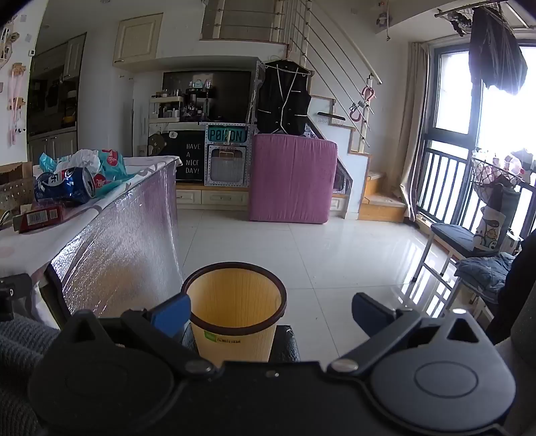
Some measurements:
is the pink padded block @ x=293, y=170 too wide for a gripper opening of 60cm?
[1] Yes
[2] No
[1]
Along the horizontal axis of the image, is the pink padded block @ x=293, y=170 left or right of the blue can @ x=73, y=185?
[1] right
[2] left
[1]
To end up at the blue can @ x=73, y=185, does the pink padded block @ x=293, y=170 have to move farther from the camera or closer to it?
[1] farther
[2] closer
[2]
